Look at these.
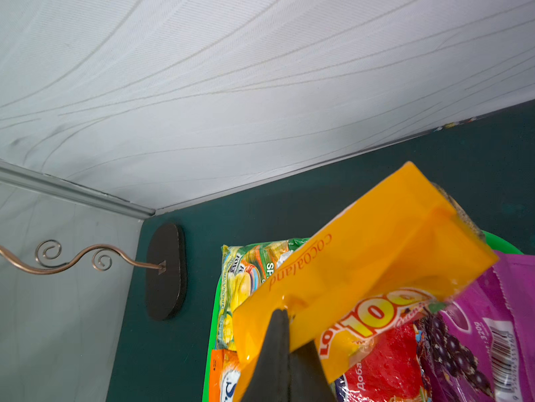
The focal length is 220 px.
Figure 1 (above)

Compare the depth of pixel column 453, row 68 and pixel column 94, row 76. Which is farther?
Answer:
Pixel column 94, row 76.
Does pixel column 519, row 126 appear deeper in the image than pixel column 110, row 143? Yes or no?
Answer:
No.
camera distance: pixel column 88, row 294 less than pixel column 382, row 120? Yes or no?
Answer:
No.
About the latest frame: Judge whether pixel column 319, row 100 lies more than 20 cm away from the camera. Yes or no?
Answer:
Yes.
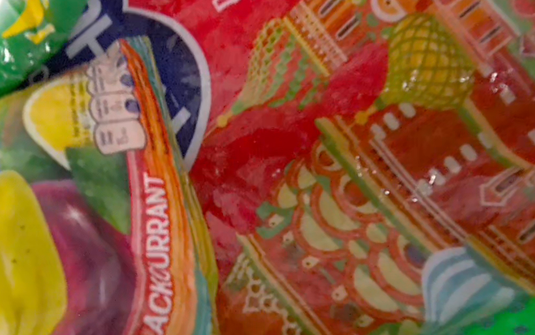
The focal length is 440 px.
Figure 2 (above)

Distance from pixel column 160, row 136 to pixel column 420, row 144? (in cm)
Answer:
6.8 cm.
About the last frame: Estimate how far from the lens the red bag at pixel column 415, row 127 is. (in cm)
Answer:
12.9 cm.
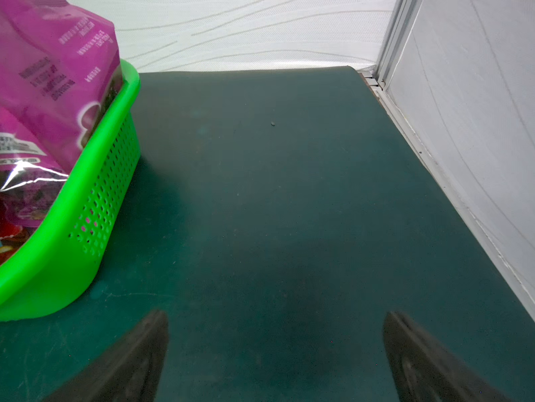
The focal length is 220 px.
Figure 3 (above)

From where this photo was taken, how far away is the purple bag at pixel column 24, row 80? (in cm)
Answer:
14.4 cm.
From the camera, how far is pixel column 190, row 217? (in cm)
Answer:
25.5 cm.
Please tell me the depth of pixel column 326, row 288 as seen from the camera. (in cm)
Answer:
21.7 cm.
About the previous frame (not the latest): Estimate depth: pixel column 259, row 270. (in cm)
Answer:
12.1 cm.
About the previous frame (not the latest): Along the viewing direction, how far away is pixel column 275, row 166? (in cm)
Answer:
12.9 cm.
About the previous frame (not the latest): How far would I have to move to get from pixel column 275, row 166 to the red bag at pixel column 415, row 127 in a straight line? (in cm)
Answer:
3.7 cm.
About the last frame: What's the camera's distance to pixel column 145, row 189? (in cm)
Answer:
27.5 cm.
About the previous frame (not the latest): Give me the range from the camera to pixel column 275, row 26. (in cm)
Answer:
13.6 cm.
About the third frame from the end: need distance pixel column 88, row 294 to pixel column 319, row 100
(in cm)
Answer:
68.8 cm.
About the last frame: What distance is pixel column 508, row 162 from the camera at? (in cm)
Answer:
25.8 cm.
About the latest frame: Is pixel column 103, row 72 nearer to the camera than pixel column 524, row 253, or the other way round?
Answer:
Pixel column 103, row 72.
